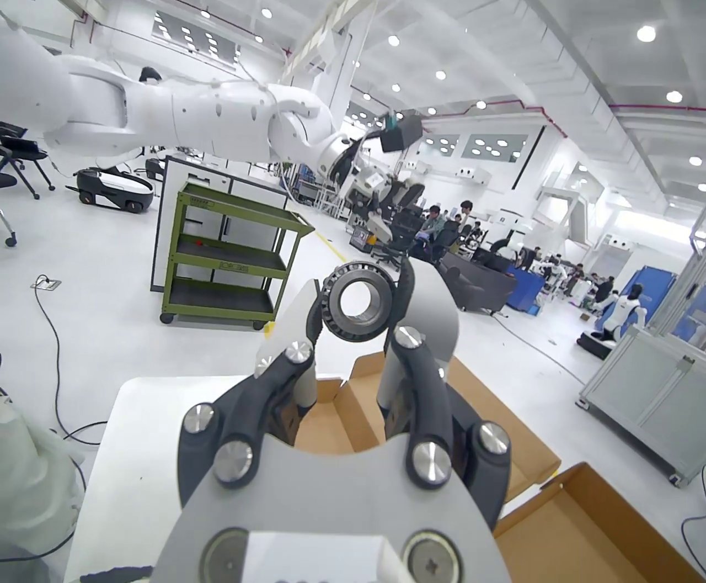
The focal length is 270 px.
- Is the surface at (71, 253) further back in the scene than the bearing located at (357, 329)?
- yes
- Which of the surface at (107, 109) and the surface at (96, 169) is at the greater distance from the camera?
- the surface at (96, 169)
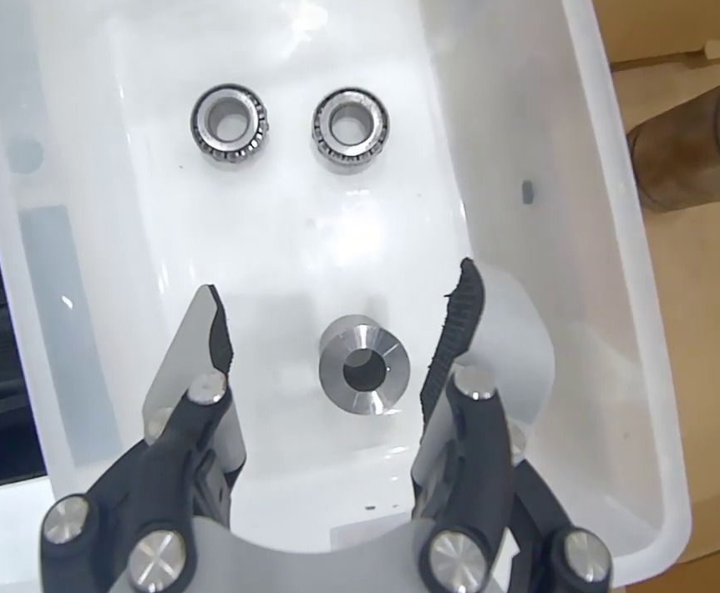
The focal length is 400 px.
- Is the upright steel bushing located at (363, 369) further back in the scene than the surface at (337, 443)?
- no
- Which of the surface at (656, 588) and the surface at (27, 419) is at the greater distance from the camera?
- the surface at (27, 419)
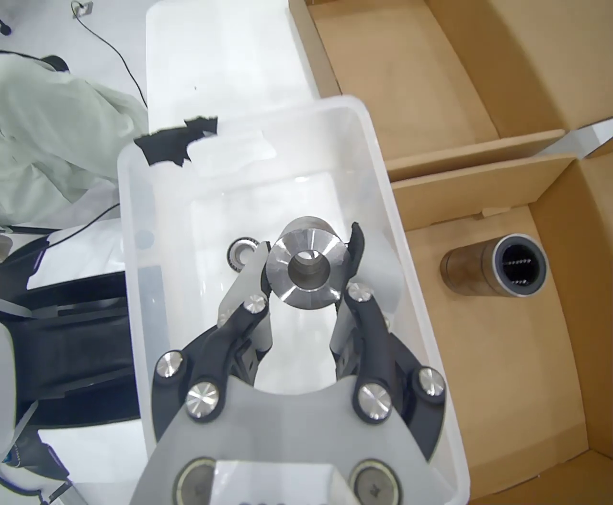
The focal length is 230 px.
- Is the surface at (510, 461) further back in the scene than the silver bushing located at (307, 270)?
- yes
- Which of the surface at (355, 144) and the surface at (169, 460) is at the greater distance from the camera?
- the surface at (355, 144)
